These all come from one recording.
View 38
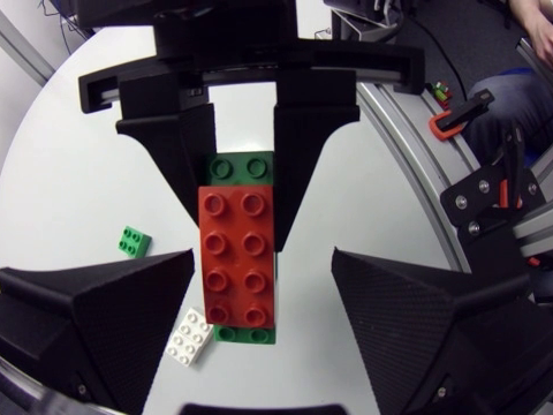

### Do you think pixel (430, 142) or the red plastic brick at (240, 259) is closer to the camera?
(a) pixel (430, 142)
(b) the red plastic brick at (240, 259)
(b) the red plastic brick at (240, 259)

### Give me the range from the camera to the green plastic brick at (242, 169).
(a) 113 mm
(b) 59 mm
(a) 113 mm

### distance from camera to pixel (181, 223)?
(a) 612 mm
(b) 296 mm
(b) 296 mm

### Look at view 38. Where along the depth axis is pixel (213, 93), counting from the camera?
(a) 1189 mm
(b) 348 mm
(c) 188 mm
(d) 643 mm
(b) 348 mm

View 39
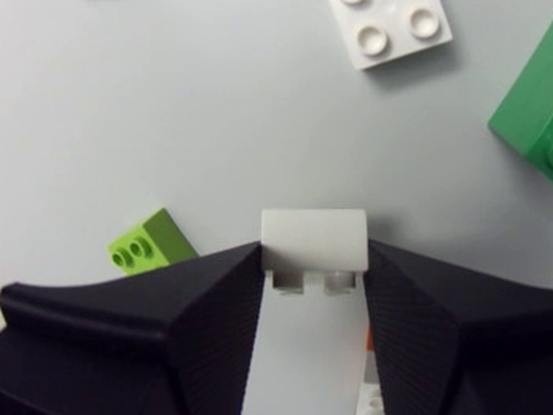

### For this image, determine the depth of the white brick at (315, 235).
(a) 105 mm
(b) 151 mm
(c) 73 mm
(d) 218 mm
(a) 105 mm

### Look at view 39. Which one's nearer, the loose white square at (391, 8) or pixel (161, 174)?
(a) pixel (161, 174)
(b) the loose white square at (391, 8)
(b) the loose white square at (391, 8)

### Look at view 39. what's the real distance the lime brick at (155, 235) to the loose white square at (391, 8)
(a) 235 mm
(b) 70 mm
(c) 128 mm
(c) 128 mm

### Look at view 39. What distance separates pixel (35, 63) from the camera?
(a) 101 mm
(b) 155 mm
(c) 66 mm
(b) 155 mm

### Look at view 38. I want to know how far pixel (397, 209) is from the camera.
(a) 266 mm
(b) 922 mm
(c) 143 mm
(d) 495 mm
(a) 266 mm

